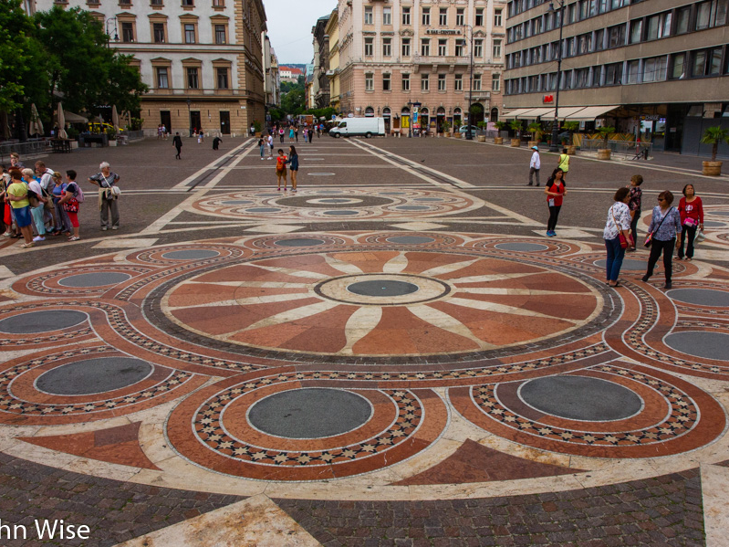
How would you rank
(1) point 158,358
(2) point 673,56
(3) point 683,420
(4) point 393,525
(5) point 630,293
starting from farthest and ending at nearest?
(2) point 673,56 > (5) point 630,293 > (1) point 158,358 > (3) point 683,420 > (4) point 393,525

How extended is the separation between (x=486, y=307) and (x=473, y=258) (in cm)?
338

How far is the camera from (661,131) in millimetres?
49784

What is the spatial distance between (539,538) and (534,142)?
5661cm

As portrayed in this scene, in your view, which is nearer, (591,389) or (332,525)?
(332,525)

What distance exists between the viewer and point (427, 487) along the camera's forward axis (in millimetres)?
5185

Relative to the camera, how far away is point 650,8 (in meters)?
48.5

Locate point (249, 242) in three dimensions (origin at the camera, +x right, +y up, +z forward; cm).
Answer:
(-274, 74, 1501)

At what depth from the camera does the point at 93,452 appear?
5741 millimetres

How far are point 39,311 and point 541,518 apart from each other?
8.25 metres

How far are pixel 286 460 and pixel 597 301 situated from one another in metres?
6.63

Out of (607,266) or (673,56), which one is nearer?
(607,266)

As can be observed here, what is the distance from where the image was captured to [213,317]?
9.51m

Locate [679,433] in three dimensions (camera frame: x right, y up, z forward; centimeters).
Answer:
(304, -154, 600)

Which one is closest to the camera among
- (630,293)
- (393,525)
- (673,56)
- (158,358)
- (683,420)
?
(393,525)

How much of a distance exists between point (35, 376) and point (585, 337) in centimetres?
703

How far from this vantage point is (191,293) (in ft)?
35.4

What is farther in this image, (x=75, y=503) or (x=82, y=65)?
(x=82, y=65)

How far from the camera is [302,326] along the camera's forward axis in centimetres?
907

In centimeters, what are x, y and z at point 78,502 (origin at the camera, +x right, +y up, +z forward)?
(-224, -180, 497)

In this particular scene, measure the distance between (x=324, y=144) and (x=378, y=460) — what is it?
59.7 metres

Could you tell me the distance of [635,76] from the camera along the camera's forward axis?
51.5 m

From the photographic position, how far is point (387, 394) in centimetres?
686
